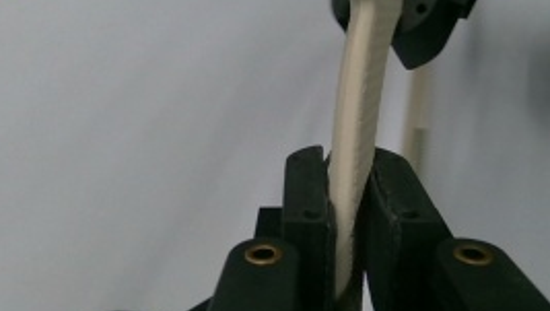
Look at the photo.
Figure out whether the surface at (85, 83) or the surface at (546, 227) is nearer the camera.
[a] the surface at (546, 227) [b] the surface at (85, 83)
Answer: [a] the surface at (546, 227)
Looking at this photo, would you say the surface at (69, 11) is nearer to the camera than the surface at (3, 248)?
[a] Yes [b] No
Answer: [b] No
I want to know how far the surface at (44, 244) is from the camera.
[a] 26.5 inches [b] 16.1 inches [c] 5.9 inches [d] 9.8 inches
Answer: [d] 9.8 inches
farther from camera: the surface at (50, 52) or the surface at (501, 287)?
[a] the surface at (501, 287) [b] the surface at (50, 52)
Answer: [b] the surface at (50, 52)
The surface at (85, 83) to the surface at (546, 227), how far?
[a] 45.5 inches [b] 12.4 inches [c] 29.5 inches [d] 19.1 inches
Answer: [b] 12.4 inches
